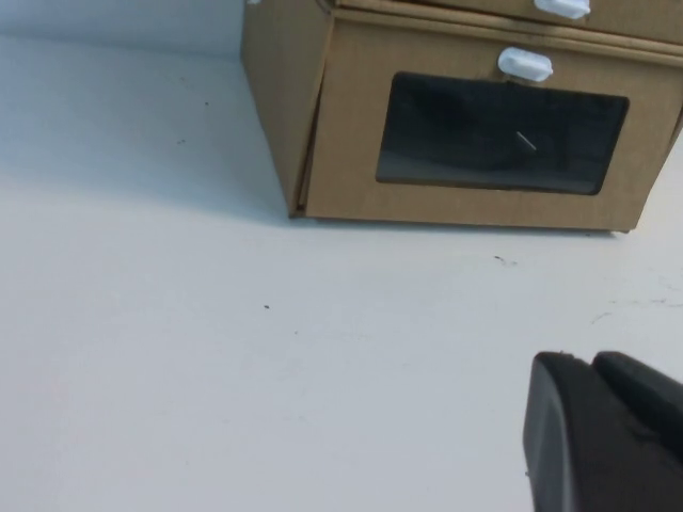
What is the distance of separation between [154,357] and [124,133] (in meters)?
0.26

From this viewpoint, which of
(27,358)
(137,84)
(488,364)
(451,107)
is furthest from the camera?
(137,84)

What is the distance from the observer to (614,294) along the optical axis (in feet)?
1.48

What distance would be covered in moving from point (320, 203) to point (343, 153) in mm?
38

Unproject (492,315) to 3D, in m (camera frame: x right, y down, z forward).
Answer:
(0.097, 0.033, 0.405)

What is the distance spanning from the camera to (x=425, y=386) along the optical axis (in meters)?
0.34

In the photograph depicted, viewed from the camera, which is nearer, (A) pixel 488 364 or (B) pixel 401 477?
(B) pixel 401 477

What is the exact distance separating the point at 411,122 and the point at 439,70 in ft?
0.12

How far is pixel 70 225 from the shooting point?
1.326 ft

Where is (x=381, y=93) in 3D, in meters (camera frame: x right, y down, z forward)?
(0.028, -0.108, 0.416)

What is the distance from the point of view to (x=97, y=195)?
0.44 meters

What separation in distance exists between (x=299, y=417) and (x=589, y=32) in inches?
12.39

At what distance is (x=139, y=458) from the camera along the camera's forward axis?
10.76 inches

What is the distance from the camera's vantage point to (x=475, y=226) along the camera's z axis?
0.50 meters

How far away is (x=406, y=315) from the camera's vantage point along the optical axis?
0.39 metres

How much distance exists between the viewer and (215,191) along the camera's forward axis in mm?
472

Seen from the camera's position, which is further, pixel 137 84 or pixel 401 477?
pixel 137 84

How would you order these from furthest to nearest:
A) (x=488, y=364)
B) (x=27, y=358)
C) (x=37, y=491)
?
(x=488, y=364) → (x=27, y=358) → (x=37, y=491)

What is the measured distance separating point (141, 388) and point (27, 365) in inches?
2.12

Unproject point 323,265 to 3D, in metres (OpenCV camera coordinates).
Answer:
(-0.008, 0.002, 0.418)

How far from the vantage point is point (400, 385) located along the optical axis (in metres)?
0.34

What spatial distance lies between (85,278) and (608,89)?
0.37 metres

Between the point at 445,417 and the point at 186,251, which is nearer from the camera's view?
the point at 445,417
